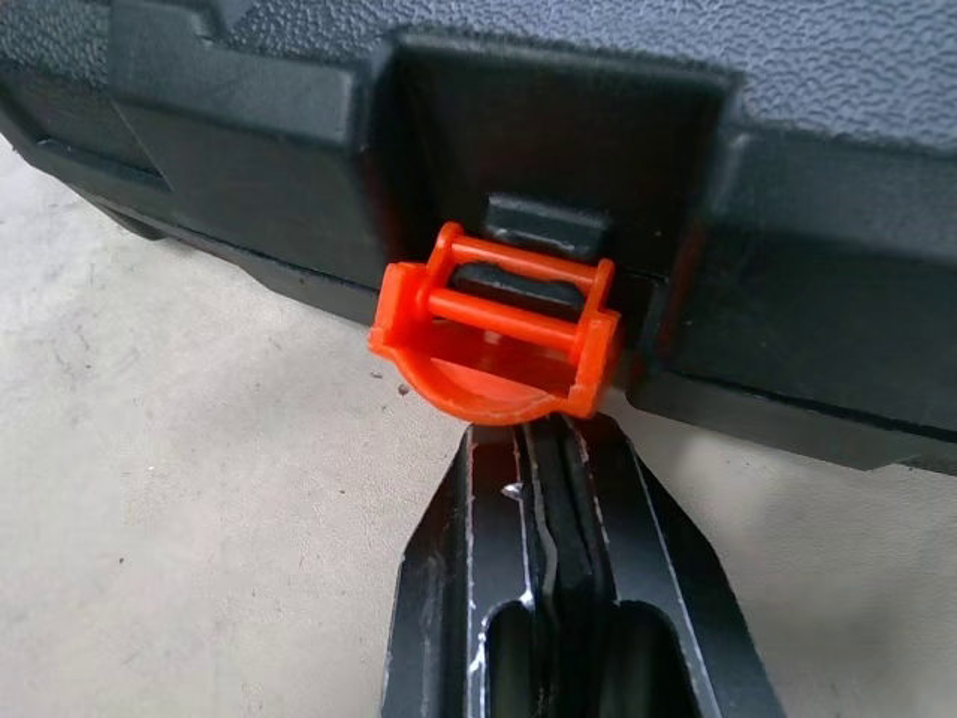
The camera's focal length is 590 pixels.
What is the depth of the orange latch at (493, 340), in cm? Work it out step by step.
Real size ≈ 2.0 cm
Edges: (474, 424), (516, 248)
Apparent size = √((516 − 474)² + (424 − 248)²) = 181 px
Depth = focal length × real size / apparent size = 590 × 2.0 / 181 = 6.5 cm
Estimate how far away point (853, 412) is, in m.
0.070
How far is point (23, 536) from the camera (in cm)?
10.8
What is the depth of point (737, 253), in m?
0.055
